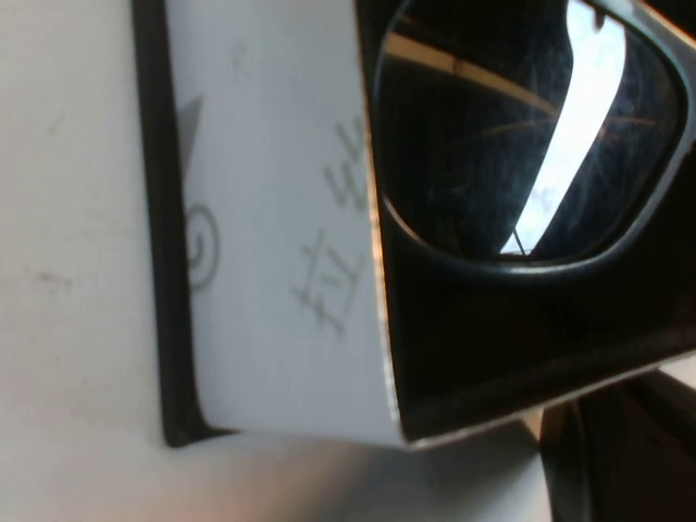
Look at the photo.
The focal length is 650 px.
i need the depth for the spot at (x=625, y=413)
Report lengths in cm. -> 9.2 cm
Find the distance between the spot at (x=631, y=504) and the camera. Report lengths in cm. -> 6.9 cm
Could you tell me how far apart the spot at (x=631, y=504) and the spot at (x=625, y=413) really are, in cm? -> 2.5 cm
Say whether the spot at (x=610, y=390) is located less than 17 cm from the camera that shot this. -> Yes
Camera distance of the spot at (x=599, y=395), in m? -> 0.096 m
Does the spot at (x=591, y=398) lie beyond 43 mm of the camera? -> Yes
